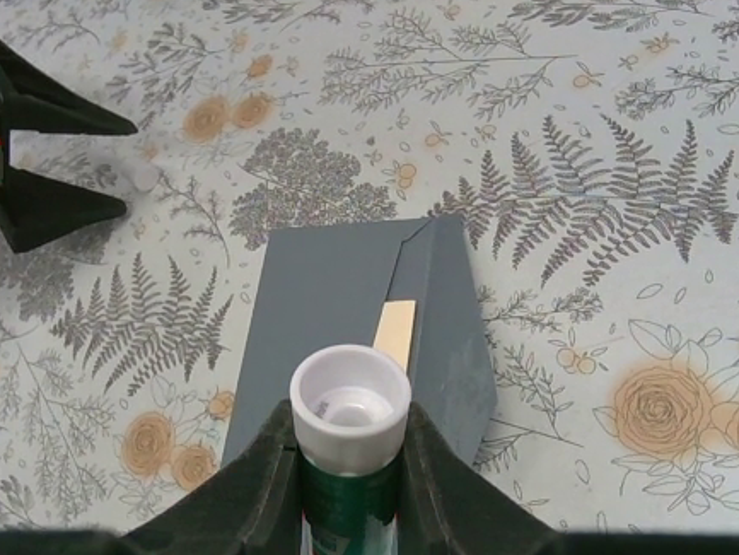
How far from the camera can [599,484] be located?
0.292m

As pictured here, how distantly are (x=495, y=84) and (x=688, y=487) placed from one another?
0.807 ft

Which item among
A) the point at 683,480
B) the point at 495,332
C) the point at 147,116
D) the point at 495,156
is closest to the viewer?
the point at 683,480

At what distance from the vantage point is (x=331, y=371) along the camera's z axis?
11.5cm

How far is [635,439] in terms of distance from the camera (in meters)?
0.294

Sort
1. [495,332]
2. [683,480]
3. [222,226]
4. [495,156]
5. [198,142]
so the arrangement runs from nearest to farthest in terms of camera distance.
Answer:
[683,480] < [495,332] < [495,156] < [222,226] < [198,142]

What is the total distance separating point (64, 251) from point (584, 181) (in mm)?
378

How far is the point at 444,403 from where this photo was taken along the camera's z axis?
0.321m

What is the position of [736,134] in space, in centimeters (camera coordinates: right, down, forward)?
(17.9, -6.9, 33.3)

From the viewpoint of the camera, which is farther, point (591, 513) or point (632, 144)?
point (632, 144)

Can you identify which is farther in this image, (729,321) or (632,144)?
(632,144)

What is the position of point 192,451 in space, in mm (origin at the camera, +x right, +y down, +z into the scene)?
(-105, 103, 387)

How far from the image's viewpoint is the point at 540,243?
0.352 m

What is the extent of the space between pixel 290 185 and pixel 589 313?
20.9 cm

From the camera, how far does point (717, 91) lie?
0.346 meters

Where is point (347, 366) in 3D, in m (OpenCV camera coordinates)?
(-0.004, 0.016, 0.116)

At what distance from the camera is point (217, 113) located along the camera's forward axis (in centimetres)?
49.7

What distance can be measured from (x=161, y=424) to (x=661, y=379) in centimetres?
28.3

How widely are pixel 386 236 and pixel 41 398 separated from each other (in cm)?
26.9

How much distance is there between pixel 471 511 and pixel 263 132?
1.357 ft

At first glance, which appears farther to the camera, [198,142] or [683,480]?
[198,142]

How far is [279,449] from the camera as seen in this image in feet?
0.367

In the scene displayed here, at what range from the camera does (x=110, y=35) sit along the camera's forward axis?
599 millimetres
